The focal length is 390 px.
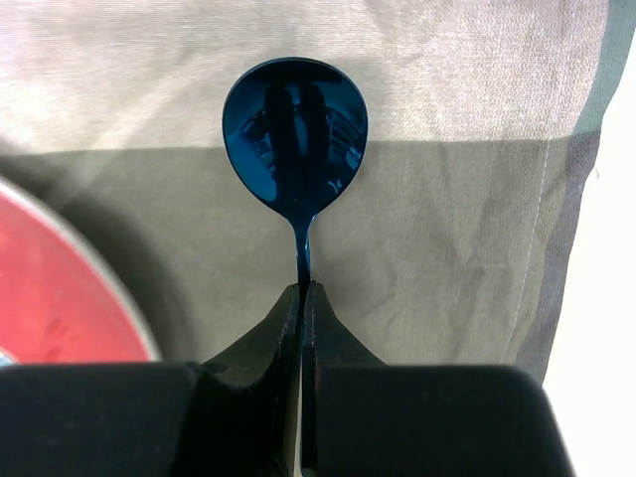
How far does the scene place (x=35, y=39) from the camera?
0.404 feet

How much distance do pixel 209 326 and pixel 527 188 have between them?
136 mm

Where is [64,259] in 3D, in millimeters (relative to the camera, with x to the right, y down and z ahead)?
(-96, 7, 146)

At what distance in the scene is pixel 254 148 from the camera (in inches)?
4.43

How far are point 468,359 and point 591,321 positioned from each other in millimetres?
54

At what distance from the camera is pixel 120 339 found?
0.521 ft

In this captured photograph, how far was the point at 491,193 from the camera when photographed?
13.7 cm

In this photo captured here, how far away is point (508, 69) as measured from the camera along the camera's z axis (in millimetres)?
121

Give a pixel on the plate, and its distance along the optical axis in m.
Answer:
(60, 288), 0.156 m

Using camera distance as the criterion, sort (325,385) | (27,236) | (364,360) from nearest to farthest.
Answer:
(325,385), (364,360), (27,236)

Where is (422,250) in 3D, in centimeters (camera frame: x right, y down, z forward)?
(3.9, 0.4, 14.8)

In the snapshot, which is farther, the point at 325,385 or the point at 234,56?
the point at 234,56

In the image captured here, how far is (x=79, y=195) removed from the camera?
0.476 ft

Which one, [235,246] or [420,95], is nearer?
[420,95]

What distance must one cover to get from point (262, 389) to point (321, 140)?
85 millimetres

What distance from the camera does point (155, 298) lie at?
16.3cm

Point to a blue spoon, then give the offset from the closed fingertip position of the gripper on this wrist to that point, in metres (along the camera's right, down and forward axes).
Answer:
(295, 134), offset (-0.002, -0.050, -0.037)

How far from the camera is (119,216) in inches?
5.82

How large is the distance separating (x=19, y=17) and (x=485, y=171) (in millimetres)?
157
